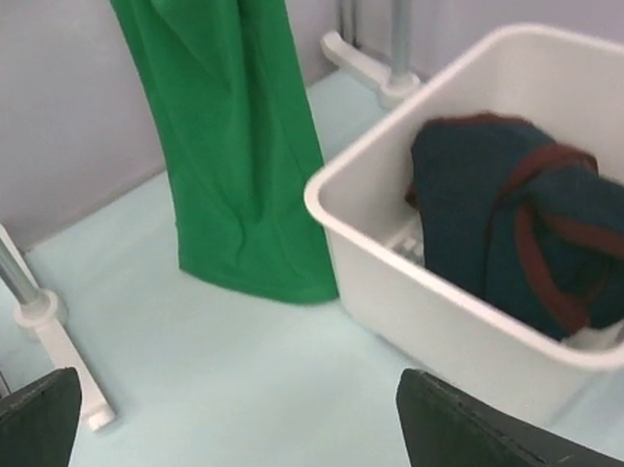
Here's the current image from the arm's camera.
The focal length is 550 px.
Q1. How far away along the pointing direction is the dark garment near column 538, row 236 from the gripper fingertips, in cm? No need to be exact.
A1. The dark garment near column 538, row 236 is 28 centimetres ahead.

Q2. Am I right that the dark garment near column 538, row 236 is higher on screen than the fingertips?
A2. Yes.

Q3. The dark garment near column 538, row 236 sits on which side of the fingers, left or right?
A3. Right, that's it.

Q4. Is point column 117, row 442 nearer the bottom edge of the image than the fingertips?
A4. Yes.

